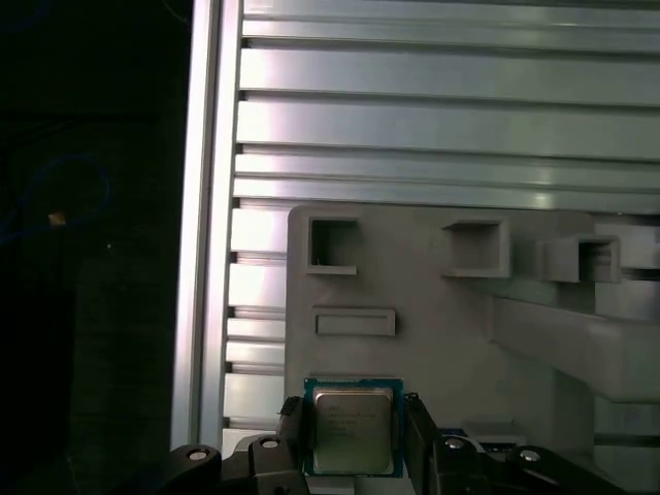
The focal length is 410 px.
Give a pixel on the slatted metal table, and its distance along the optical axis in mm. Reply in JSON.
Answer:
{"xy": [413, 103], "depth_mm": 299}

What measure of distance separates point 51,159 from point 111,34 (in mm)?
407

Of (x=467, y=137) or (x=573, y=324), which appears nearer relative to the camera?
(x=573, y=324)

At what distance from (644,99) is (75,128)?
52.43 inches

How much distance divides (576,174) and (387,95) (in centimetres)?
15.0

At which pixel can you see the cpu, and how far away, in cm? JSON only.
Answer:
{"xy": [353, 434], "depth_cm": 14.8}

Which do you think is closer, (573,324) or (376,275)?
(573,324)

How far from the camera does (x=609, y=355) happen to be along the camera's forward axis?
14.9 centimetres

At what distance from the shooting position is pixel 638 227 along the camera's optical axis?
29.3 cm

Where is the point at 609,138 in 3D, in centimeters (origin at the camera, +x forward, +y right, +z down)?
(29.6, 20.5, -8.3)

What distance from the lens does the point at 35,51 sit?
118.5 centimetres

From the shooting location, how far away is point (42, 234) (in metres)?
1.157

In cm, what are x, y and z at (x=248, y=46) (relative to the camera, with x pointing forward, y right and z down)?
(30.6, -6.2, -15.5)

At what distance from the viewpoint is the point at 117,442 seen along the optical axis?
1132mm

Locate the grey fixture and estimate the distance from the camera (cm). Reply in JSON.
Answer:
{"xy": [443, 341], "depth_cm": 28.5}

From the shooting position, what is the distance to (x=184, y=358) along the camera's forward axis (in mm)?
294

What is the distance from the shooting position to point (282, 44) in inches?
11.97

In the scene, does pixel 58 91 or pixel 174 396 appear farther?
pixel 58 91

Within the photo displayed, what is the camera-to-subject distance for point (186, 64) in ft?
3.862

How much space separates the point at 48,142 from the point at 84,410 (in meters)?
0.775
